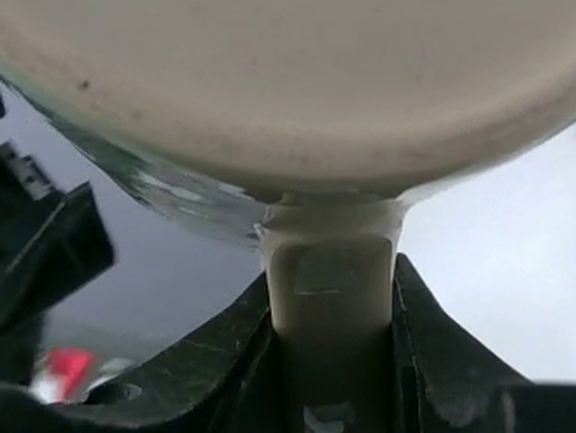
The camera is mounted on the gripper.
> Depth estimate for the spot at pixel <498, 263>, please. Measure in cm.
63.2 centimeters
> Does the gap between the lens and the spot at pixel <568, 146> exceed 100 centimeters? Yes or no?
No
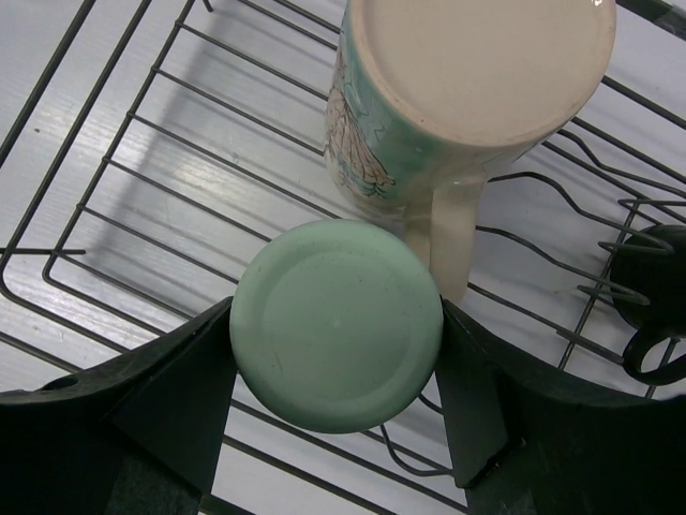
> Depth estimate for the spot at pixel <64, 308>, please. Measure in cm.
25.8 centimeters
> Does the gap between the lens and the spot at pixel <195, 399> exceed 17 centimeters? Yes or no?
No
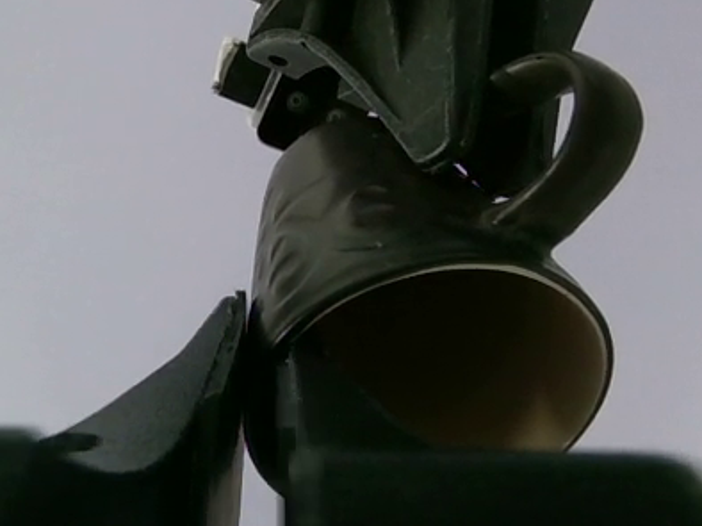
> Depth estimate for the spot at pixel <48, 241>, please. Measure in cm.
69.6 centimeters
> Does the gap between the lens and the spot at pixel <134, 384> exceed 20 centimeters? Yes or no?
No
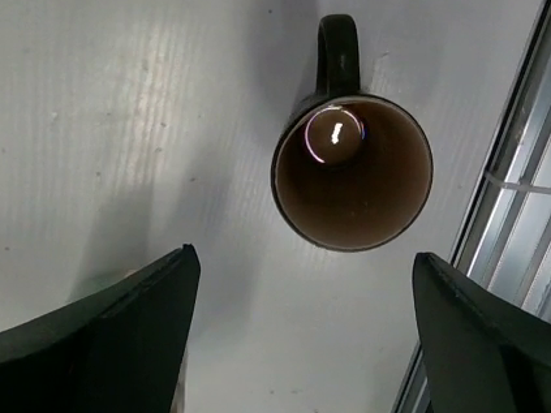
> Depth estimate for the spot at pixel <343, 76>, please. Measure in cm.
20.2 centimeters
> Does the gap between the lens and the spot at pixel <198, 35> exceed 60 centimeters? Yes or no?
No
